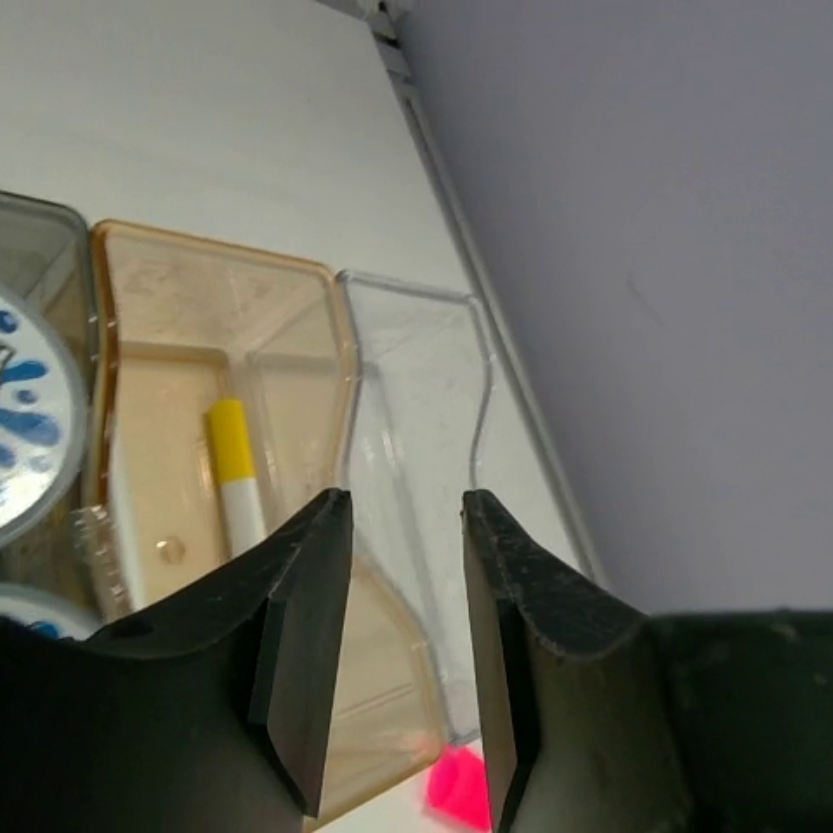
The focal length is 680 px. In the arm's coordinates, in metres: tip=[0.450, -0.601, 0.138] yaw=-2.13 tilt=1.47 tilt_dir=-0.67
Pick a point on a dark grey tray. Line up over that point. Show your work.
Dark grey tray: at (37, 235)
Where the gripper would land: (164, 601)
Offset right in the image: about -0.078 m
Offset up in the image: about 0.056 m
Image right, in the arm's axes = (cos(yaw), sin(yaw)) = (cos(-2.13), sin(-2.13)) = (-0.531, -0.848)
Image up, in the arm's axes = (-sin(yaw), cos(yaw)) = (0.848, -0.531)
Move = offset right * image right + offset up * image up = -0.078 * (-0.531, -0.848) + 0.056 * (0.848, -0.531) = (0.089, 0.036) m
Target = tip + move = (0.450, -0.601) + (0.089, 0.036) = (0.539, -0.565) m
Distance to move = sqrt(0.089^2 + 0.036^2) = 0.096 m
Already lined up (within 0.02 m)? 0.096 >= 0.02, so no
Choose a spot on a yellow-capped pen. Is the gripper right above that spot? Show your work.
Yellow-capped pen: at (233, 465)
Where the gripper would land: (164, 601)
Offset right in the image: about 0.009 m
Offset up in the image: about 0.047 m
Image right, in the arm's axes = (cos(yaw), sin(yaw)) = (cos(-2.13), sin(-2.13)) = (-0.531, -0.848)
Image up, in the arm's axes = (-sin(yaw), cos(yaw)) = (0.848, -0.531)
Move = offset right * image right + offset up * image up = 0.009 * (-0.531, -0.848) + 0.047 * (0.848, -0.531) = (0.035, -0.033) m
Target = tip + move = (0.450, -0.601) + (0.035, -0.033) = (0.485, -0.634) m
Distance to move = sqrt(0.035^2 + (-0.033)^2) = 0.048 m
Lined up (within 0.02 m)? 0.048 >= 0.02, so no
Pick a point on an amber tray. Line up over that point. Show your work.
Amber tray: at (280, 330)
Where the gripper would land: (164, 601)
Offset right in the image: about 0.007 m
Offset up in the image: about 0.092 m
Image right, in the arm's axes = (cos(yaw), sin(yaw)) = (cos(-2.13), sin(-2.13)) = (-0.531, -0.848)
Image up, in the arm's axes = (-sin(yaw), cos(yaw)) = (0.848, -0.531)
Move = offset right * image right + offset up * image up = 0.007 * (-0.531, -0.848) + 0.092 * (0.848, -0.531) = (0.074, -0.055) m
Target = tip + move = (0.450, -0.601) + (0.074, -0.055) = (0.524, -0.656) m
Distance to move = sqrt(0.074^2 + (-0.055)^2) = 0.092 m
Already lined up (within 0.02 m)? 0.092 >= 0.02, so no
